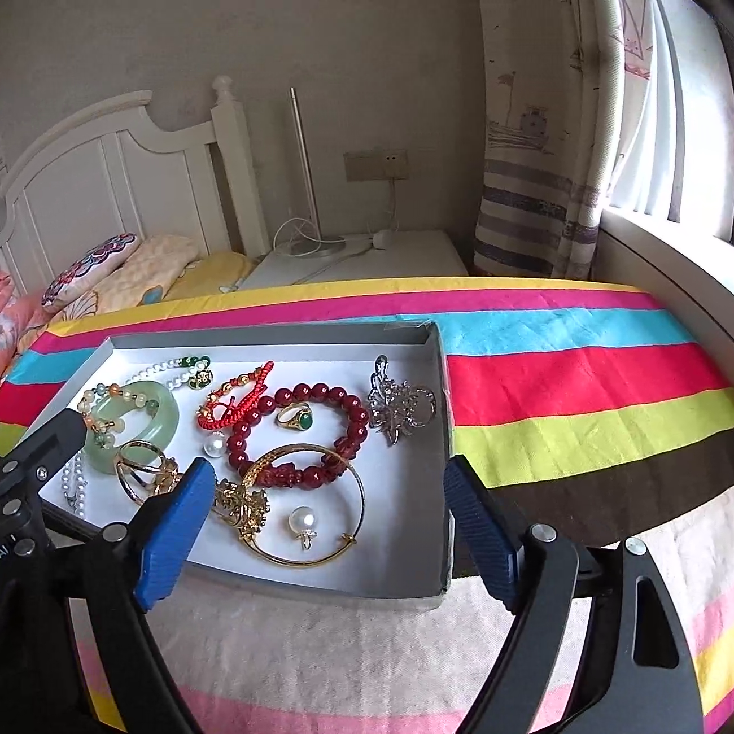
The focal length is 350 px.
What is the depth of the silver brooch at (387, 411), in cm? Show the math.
Real size ≈ 3.0 cm
Edge pixels: (376, 427), (408, 384)
Apparent size = √((408 − 376)² + (427 − 384)²) = 54 px
Depth = focal length × real size / apparent size = 350 × 3.0 / 54 = 19.4 cm
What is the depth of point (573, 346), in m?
0.23
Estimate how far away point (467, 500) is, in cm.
9.1
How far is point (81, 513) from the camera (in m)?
0.16
